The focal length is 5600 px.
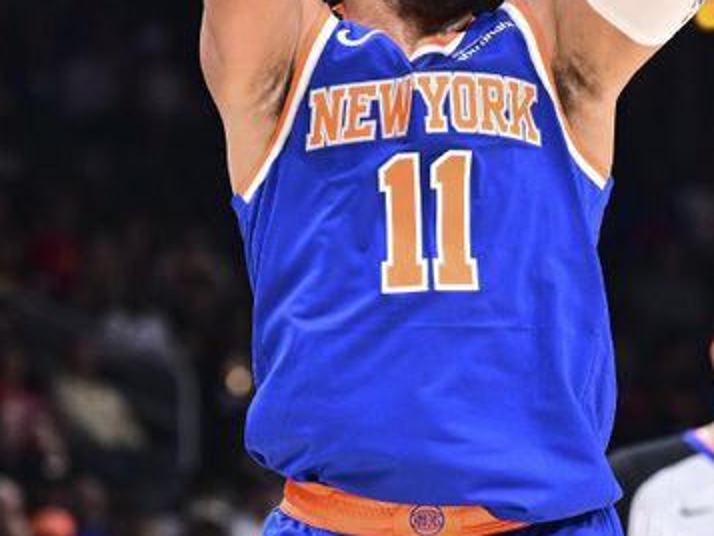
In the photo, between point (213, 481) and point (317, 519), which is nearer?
point (317, 519)

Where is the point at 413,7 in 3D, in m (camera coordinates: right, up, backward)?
(0.09, 0.41, -8.86)

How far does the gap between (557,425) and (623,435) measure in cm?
2494

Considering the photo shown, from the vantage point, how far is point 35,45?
38.0 meters

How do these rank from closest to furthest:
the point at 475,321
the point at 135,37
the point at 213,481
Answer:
the point at 475,321
the point at 213,481
the point at 135,37

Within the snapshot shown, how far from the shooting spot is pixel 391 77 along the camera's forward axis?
28.0ft

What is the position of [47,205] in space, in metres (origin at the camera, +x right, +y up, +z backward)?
(-1.87, 0.38, -33.90)

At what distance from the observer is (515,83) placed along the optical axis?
28.0ft

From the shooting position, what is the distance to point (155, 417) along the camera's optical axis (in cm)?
3191

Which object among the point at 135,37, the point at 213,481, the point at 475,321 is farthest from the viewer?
the point at 135,37

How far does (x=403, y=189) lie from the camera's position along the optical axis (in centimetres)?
837

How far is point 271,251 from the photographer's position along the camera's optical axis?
337 inches

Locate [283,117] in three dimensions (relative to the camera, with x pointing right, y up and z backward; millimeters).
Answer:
(-113, 230, -8555)

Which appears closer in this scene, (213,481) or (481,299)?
(481,299)

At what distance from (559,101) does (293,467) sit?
717 mm

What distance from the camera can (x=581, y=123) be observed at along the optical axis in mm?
8619

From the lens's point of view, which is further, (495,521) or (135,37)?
(135,37)

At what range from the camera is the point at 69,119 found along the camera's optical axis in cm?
3752

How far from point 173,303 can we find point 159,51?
566 cm

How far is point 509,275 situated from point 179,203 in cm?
2912

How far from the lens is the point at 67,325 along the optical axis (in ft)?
103

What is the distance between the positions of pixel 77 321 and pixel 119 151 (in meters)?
5.66

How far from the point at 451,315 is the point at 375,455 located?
24cm
